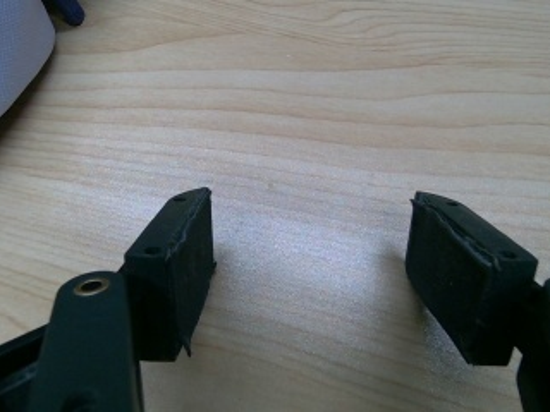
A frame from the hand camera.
What distance separates the spot at pixel x=275, y=174 from the spot at pixel x=122, y=206 (inches)? No need to be exact. Number only.
2
What is the distance between the camera and the spot at pixel x=122, y=206 (inches)? No need to be exact. Number only.
5
what is distance of the spot at pixel x=332, y=88 to the camera
I need it in inches. No need to be exact. Number only.
6
